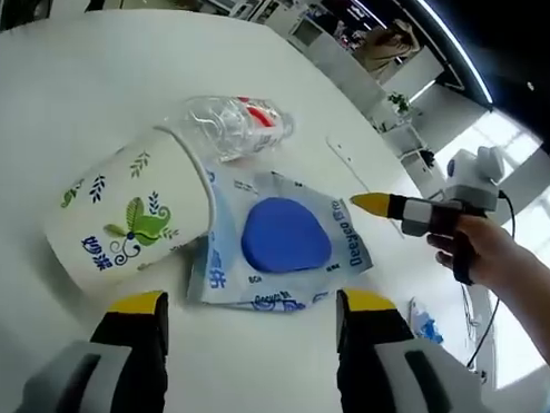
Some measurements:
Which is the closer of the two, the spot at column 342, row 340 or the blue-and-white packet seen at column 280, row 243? the spot at column 342, row 340
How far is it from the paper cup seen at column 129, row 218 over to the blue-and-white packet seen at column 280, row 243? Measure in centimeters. around 13.8 centimeters
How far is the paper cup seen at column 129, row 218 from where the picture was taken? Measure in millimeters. around 85 millimeters
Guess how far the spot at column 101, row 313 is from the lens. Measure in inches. around 3.8 inches
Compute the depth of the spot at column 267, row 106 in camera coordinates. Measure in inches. around 8.7 inches
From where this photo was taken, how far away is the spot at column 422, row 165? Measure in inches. around 111.6 inches
